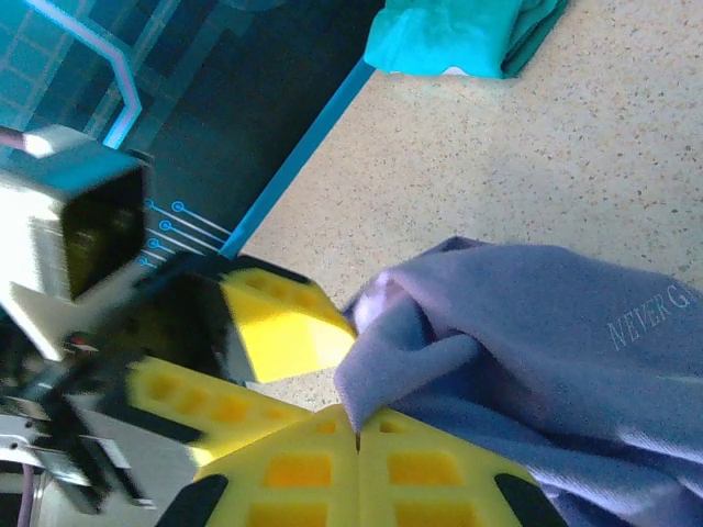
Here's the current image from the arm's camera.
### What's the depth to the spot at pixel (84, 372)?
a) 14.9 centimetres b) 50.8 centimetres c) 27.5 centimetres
a

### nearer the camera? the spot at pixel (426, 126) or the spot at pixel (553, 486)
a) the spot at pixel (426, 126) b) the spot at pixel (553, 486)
b

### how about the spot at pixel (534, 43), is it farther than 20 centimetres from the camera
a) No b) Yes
b

